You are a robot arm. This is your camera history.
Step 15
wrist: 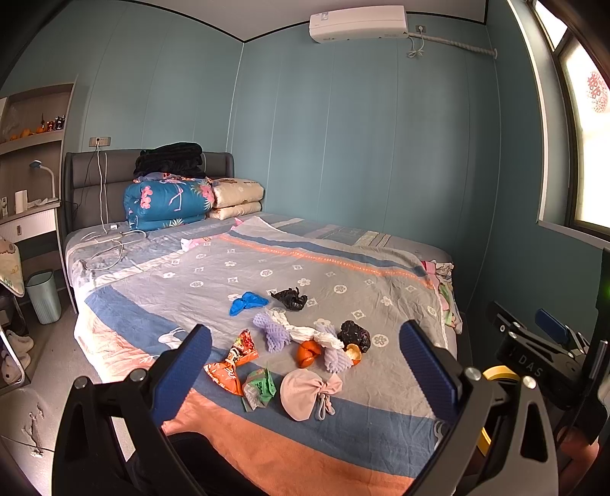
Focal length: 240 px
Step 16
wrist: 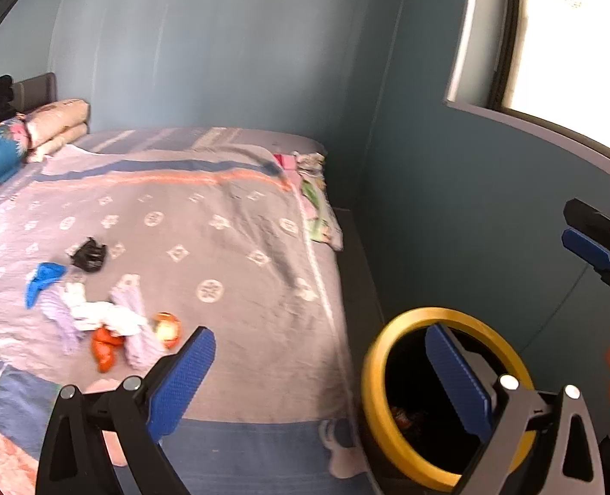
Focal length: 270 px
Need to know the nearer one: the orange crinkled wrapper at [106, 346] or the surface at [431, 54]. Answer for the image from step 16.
the orange crinkled wrapper at [106, 346]

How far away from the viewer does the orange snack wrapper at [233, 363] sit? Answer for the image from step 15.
0.383m

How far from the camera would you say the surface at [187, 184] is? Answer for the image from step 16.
0.680m

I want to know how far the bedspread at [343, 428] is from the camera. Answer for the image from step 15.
0.308m

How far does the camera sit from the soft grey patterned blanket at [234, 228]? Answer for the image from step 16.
0.552m

